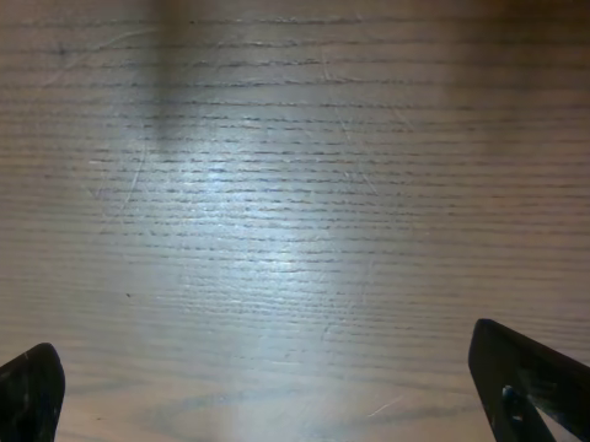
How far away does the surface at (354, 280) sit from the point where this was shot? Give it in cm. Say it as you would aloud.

Sixteen centimetres

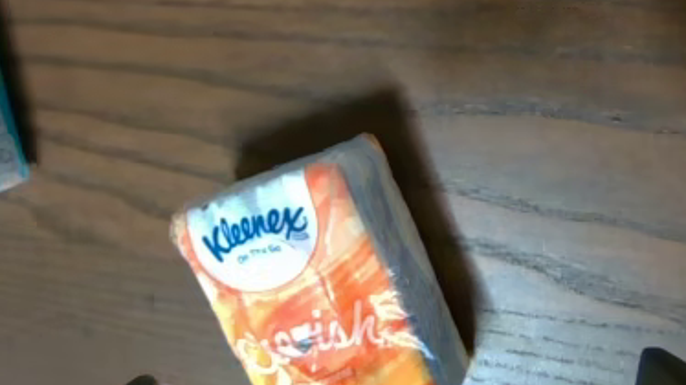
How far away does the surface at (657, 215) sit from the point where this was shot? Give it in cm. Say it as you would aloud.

Fourteen centimetres

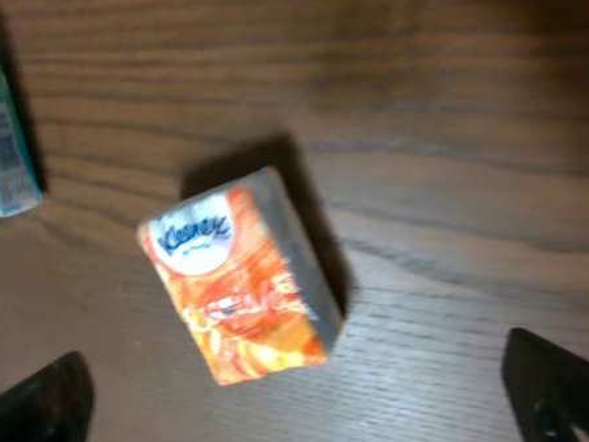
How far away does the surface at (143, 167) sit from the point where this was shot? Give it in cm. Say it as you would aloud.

Eighteen centimetres

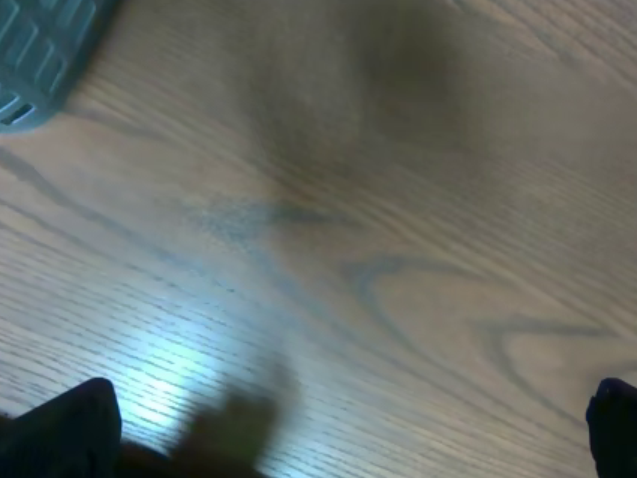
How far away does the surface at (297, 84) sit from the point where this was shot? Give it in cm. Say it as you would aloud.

Thirty-four centimetres

